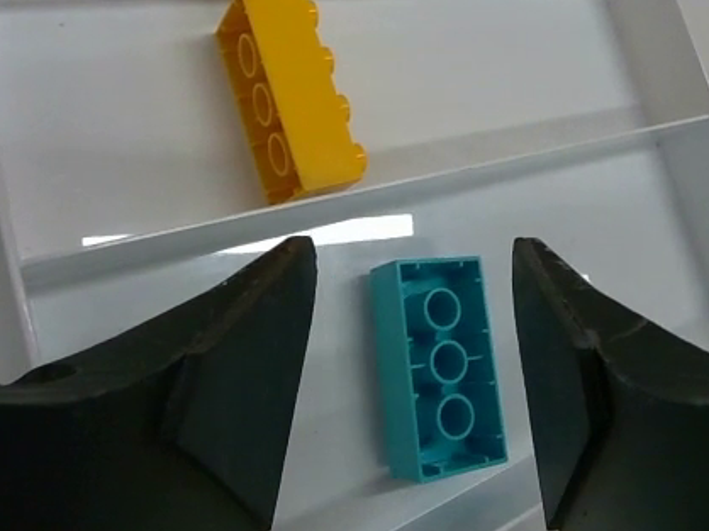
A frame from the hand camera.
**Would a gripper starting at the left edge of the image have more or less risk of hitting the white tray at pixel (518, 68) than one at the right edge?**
Less

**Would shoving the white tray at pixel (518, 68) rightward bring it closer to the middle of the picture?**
No

